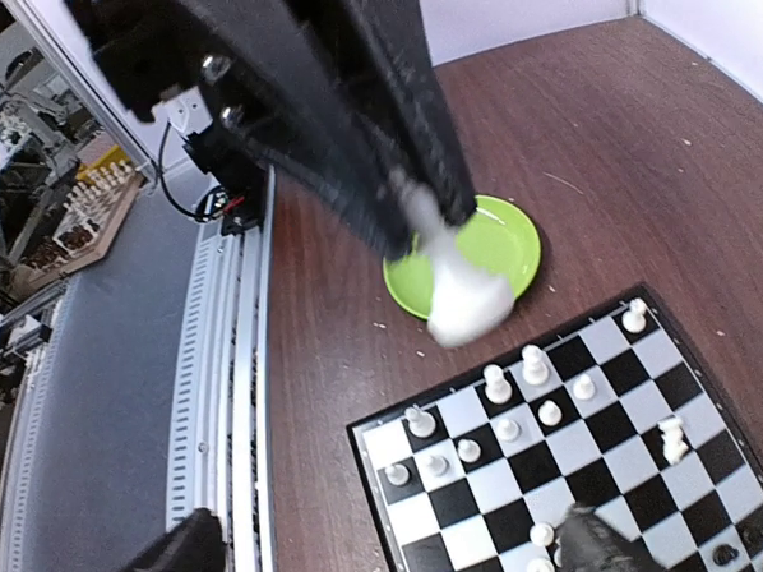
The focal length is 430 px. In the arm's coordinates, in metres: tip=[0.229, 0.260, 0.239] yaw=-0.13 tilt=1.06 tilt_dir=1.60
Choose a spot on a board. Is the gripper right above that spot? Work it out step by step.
Board: pixel (454, 529)
Where the gripper would land: (478, 555)
Offset right in the picture: about -0.016 m
Offset up in the picture: about 0.021 m
Picture right, in the arm's axes = (cos(yaw), sin(yaw)) = (cos(-0.13), sin(-0.13)) = (0.992, -0.130)
Picture up, in the arm's axes = (-sin(yaw), cos(yaw)) = (0.130, 0.992)
Move = offset right * picture right + offset up * picture up = -0.016 * (0.992, -0.130) + 0.021 * (0.130, 0.992) = (-0.013, 0.023) m
Goal = tip + move = (0.229, 0.260) + (-0.013, 0.023) = (0.216, 0.283) m
Distance to move = sqrt((-0.013)^2 + 0.023^2) = 0.026 m
Lined up (within 0.02 m)? 0.026 >= 0.02, so no
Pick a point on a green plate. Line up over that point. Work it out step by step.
Green plate: pixel (499, 239)
Where the gripper would land: (478, 555)
Offset right in the picture: about 0.053 m
Offset up in the picture: about 0.277 m
Picture right, in the arm's axes = (cos(yaw), sin(yaw)) = (cos(-0.13), sin(-0.13)) = (0.992, -0.130)
Picture up, in the arm's axes = (-sin(yaw), cos(yaw)) = (0.130, 0.992)
Move = offset right * picture right + offset up * picture up = 0.053 * (0.992, -0.130) + 0.277 * (0.130, 0.992) = (0.089, 0.268) m
Goal = tip + move = (0.229, 0.260) + (0.089, 0.268) = (0.318, 0.528) m
Distance to move = sqrt(0.089^2 + 0.268^2) = 0.282 m
Lined up before moving (within 0.02 m)? 0.282 >= 0.02, so no
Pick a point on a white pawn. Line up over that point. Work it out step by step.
White pawn: pixel (636, 316)
Where the gripper would land: (478, 555)
Offset right in the picture: about 0.145 m
Offset up in the picture: about 0.154 m
Picture right, in the arm's axes = (cos(yaw), sin(yaw)) = (cos(-0.13), sin(-0.13)) = (0.992, -0.130)
Picture up, in the arm's axes = (-sin(yaw), cos(yaw)) = (0.130, 0.992)
Move = offset right * picture right + offset up * picture up = 0.145 * (0.992, -0.130) + 0.154 * (0.130, 0.992) = (0.164, 0.134) m
Goal = tip + move = (0.229, 0.260) + (0.164, 0.134) = (0.393, 0.394) m
Distance to move = sqrt(0.164^2 + 0.134^2) = 0.212 m
Lined up before moving (within 0.02 m)? 0.212 >= 0.02, so no
